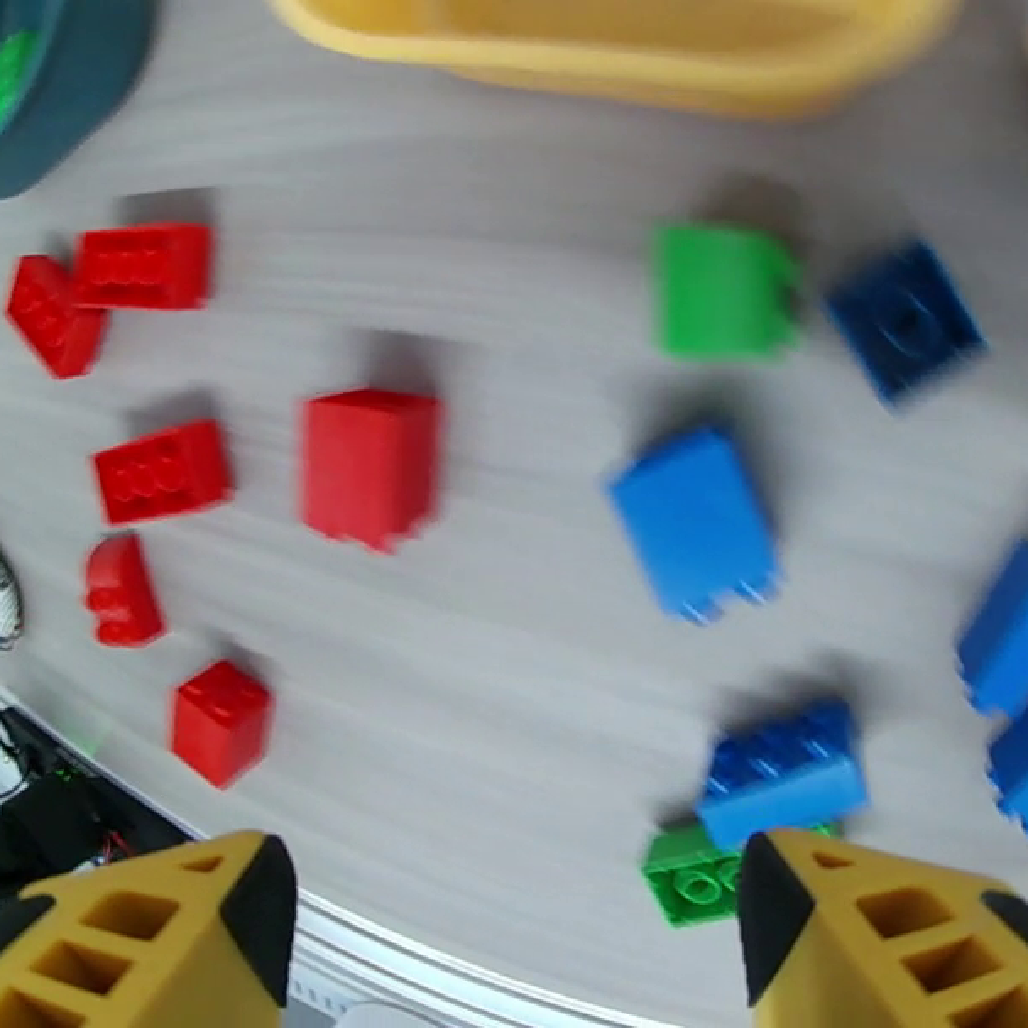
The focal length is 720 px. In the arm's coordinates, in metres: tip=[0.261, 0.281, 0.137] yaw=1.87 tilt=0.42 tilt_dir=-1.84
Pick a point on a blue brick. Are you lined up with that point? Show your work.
Blue brick: pixel (1008, 645)
Where the gripper would land: (690, 589)
Gap right in the image ~ 0.091 m
Gap up in the image ~ 0.002 m
Image right, in the arm's axes = (cos(yaw), sin(yaw)) = (cos(1.87), sin(1.87)) = (-0.295, 0.956)
Image up, in the arm's axes = (-sin(yaw), cos(yaw)) = (-0.956, -0.295)
Move = gap right * image right + gap up * image up = 0.091 * (-0.295, 0.956) + 0.002 * (-0.956, -0.295) = (-0.029, 0.086) m
Target = tip + move = (0.261, 0.281) + (-0.029, 0.086) = (0.232, 0.367) m
Length of the move = sqrt((-0.029)**2 + 0.086**2) = 0.091 m
Lined up (within 0.02 m)? 0.091 >= 0.02, so no
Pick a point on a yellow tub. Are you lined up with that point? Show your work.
Yellow tub: pixel (727, 61)
Where the gripper would land: (690, 589)
Gap right in the image ~ 0.017 m
Gap up in the image ~ 0.123 m
Image right, in the arm's axes = (cos(yaw), sin(yaw)) = (cos(1.87), sin(1.87)) = (-0.295, 0.956)
Image up, in the arm's axes = (-sin(yaw), cos(yaw)) = (-0.956, -0.295)
Move = gap right * image right + gap up * image up = 0.017 * (-0.295, 0.956) + 0.123 * (-0.956, -0.295) = (-0.123, -0.020) m
Target = tip + move = (0.261, 0.281) + (-0.123, -0.020) = (0.138, 0.261) m
Length of the move = sqrt((-0.123)**2 + (-0.020)**2) = 0.125 m
Lined up (within 0.02 m)? 0.125 >= 0.02, so no
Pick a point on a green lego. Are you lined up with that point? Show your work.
Green lego: pixel (727, 283)
Where the gripper would land: (690, 589)
Gap right in the image ~ 0.011 m
Gap up in the image ~ 0.084 m
Image right, in the arm's axes = (cos(yaw), sin(yaw)) = (cos(1.87), sin(1.87)) = (-0.295, 0.956)
Image up, in the arm's axes = (-sin(yaw), cos(yaw)) = (-0.956, -0.295)
Move = gap right * image right + gap up * image up = 0.011 * (-0.295, 0.956) + 0.084 * (-0.956, -0.295) = (-0.084, -0.014) m
Target = tip + move = (0.261, 0.281) + (-0.084, -0.014) = (0.177, 0.267) m
Length of the move = sqrt((-0.084)**2 + (-0.014)**2) = 0.085 m
Lined up (within 0.02 m)? 0.085 >= 0.02, so no
